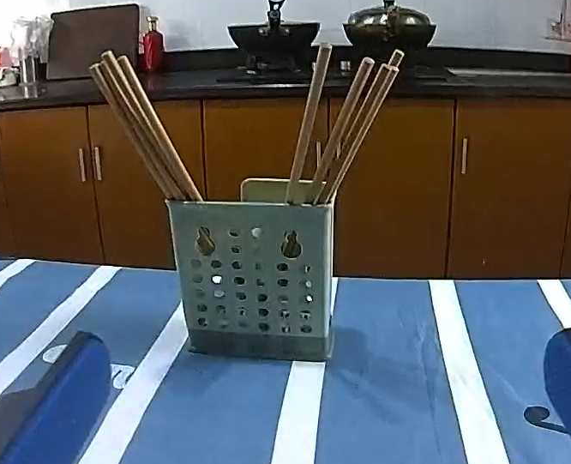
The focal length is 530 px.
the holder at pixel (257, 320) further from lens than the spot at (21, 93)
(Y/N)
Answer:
N
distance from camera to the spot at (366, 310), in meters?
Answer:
0.525 meters
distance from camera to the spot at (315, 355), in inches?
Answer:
17.6 inches
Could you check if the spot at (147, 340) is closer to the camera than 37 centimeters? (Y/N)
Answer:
N
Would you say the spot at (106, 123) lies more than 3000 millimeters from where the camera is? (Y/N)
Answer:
N
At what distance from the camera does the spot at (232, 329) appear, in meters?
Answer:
0.450 meters
